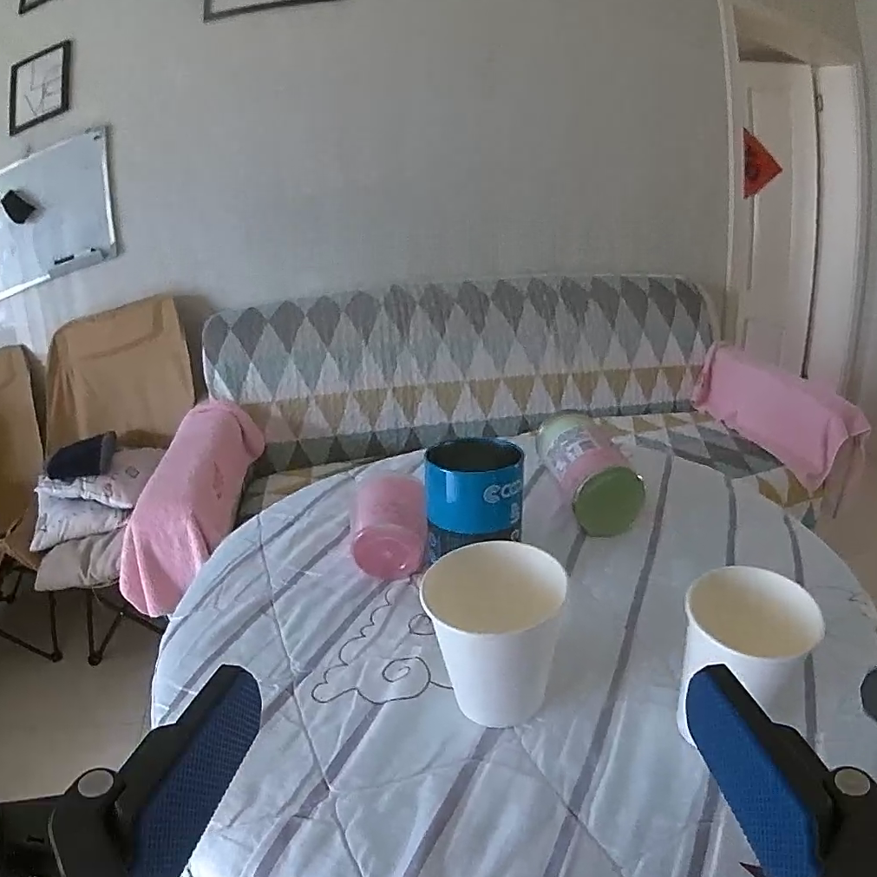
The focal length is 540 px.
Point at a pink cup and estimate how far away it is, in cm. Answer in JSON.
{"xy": [387, 512], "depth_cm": 38.6}
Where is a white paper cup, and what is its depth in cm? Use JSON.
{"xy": [493, 598], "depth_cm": 26.2}
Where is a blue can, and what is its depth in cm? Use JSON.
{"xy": [474, 481], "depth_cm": 31.5}
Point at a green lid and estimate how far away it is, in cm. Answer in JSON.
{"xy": [609, 504], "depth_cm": 42.0}
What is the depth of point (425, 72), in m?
1.15
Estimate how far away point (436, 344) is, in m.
1.38
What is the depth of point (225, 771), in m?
0.09
